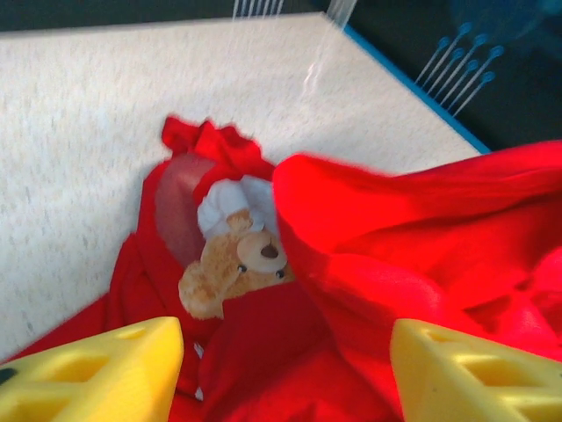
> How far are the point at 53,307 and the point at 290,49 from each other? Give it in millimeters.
approx. 575 millimeters
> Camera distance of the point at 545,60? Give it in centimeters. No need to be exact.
approx. 56 centimeters
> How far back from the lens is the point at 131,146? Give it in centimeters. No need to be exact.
approx. 41 centimeters
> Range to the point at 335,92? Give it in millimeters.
approx. 611 millimeters
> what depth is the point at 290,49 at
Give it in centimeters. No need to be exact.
approx. 65 centimeters
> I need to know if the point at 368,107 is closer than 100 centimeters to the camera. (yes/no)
yes
